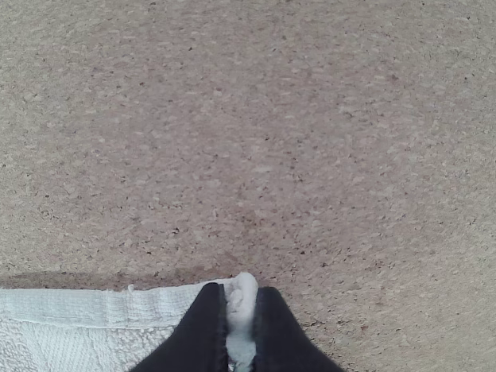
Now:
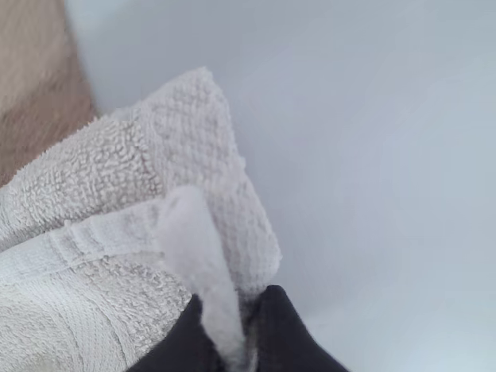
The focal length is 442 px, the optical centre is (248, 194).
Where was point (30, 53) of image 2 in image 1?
out of view
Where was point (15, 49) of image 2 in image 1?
out of view
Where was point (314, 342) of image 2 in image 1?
on the gripper
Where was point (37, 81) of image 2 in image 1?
out of view
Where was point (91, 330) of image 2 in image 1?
out of view
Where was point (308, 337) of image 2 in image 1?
on the gripper
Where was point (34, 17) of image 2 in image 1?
out of view
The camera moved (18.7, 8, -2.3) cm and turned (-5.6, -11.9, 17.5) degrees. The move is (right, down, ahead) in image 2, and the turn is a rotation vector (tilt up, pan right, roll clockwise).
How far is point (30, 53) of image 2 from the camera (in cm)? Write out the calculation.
In image 1: out of view, so can't triangulate
Estimated depth ≈ 11.5 cm
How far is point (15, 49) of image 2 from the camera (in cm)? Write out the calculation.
In image 1: out of view, so can't triangulate
Estimated depth ≈ 11.6 cm
